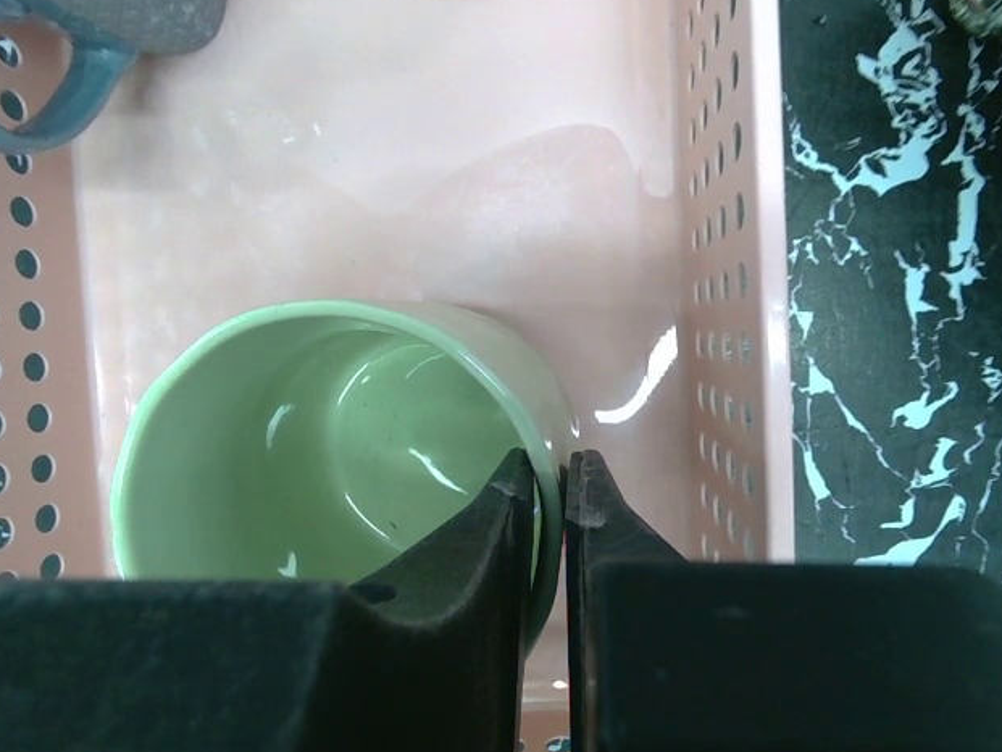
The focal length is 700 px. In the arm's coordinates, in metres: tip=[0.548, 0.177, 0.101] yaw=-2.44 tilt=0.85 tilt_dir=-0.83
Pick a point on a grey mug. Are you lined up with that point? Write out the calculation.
Grey mug: at (118, 21)
Going straight down, the gripper lands at: (570, 433)
Error right in the image ≈ -0.112 m
Error up in the image ≈ 0.109 m
Image right, in the arm's axes = (cos(yaw), sin(yaw)) = (cos(-2.44), sin(-2.44)) = (-0.764, -0.645)
Image up, in the arm's axes = (-sin(yaw), cos(yaw)) = (0.645, -0.764)
Move = error right × image right + error up × image up = -0.112 × (-0.764, -0.645) + 0.109 × (0.645, -0.764) = (0.156, -0.011) m
Goal = tip + move = (0.548, 0.177) + (0.156, -0.011) = (0.704, 0.166) m
Distance to move = √(0.156² + (-0.011)²) = 0.156 m
Lined up (within 0.02 m)? 0.156 ≥ 0.02, so no
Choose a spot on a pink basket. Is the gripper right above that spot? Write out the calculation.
Pink basket: at (494, 150)
Going straight down, the gripper lands at: (570, 433)
Error right in the image ≈ -0.023 m
Error up in the image ≈ 0.087 m
Image right, in the arm's axes = (cos(yaw), sin(yaw)) = (cos(-2.44), sin(-2.44)) = (-0.764, -0.645)
Image up, in the arm's axes = (-sin(yaw), cos(yaw)) = (0.645, -0.764)
Move = error right × image right + error up × image up = -0.023 × (-0.764, -0.645) + 0.087 × (0.645, -0.764) = (0.074, -0.052) m
Goal = tip + move = (0.548, 0.177) + (0.074, -0.052) = (0.622, 0.125) m
Distance to move = √(0.074² + (-0.052)²) = 0.090 m
Lined up (within 0.02 m)? 0.090 ≥ 0.02, so no
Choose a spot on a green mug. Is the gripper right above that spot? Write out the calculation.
Green mug: at (328, 425)
Going straight down, the gripper lands at: (570, 433)
Error right in the image ≈ -0.062 m
Error up in the image ≈ 0.005 m
Image right, in the arm's axes = (cos(yaw), sin(yaw)) = (cos(-2.44), sin(-2.44)) = (-0.764, -0.645)
Image up, in the arm's axes = (-sin(yaw), cos(yaw)) = (0.645, -0.764)
Move = error right × image right + error up × image up = -0.062 × (-0.764, -0.645) + 0.005 × (0.645, -0.764) = (0.051, 0.036) m
Goal = tip + move = (0.548, 0.177) + (0.051, 0.036) = (0.599, 0.213) m
Distance to move = √(0.051² + 0.036²) = 0.062 m
Lined up (within 0.02 m)? 0.062 ≥ 0.02, so no
